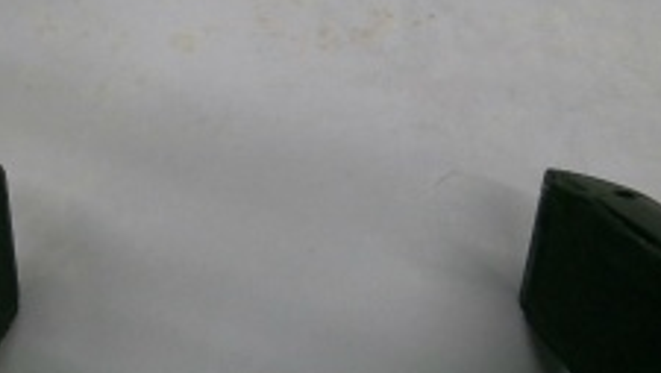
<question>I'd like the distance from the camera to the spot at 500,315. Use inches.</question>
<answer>Depth: 4.0 inches.</answer>
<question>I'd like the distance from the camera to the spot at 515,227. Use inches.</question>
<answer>Depth: 4.6 inches.</answer>
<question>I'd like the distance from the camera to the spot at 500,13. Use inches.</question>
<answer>Depth: 5.6 inches.</answer>
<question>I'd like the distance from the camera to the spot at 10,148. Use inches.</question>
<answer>Depth: 4.0 inches.</answer>
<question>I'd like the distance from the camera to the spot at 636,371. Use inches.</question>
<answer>Depth: 3.1 inches.</answer>
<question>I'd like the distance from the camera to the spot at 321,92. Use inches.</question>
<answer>Depth: 5.0 inches.</answer>
